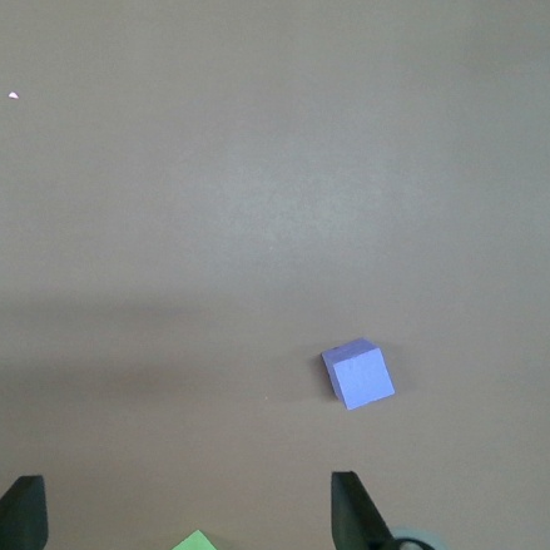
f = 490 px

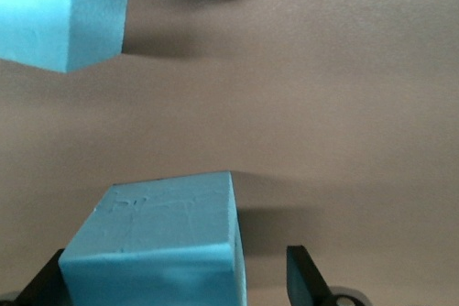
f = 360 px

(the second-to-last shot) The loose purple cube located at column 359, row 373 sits 432 mm from the gripper's fingertips.
